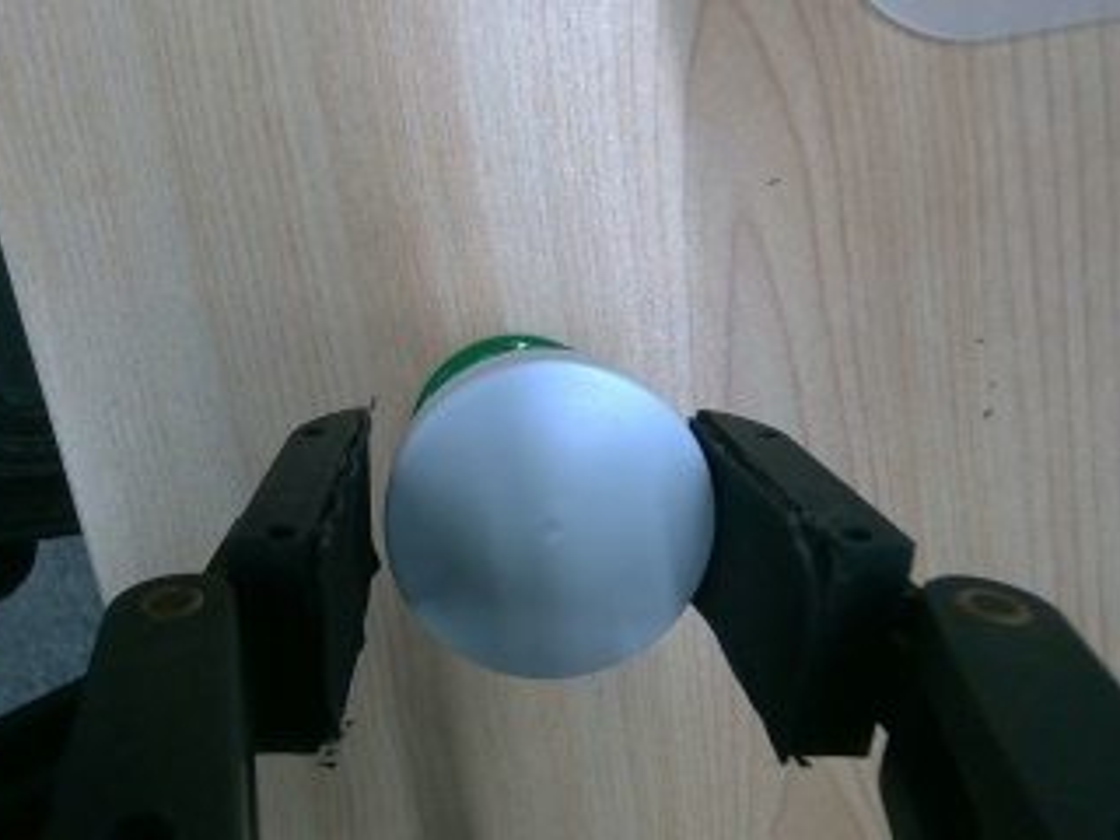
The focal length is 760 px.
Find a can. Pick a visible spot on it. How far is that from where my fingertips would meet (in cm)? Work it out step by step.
Where the fingertips would meet: pixel (523, 478), depth ≈ 11.2 cm
Can: pixel (551, 516), depth ≈ 8.5 cm
Forward = object depth - fingertip depth = 8.5 - 11.2 = -2.7 cm
Right of the fingertips ≈ 0.1 cm
Down from the fingertips ≈ 0.2 cm
Straight-line distance = √(forward² + right² + down²) = √((-2.7)² + 0.1² + 0.2²) = 2.7 cm
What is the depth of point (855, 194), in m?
0.14
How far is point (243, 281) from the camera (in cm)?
13.8
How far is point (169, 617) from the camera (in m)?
0.07
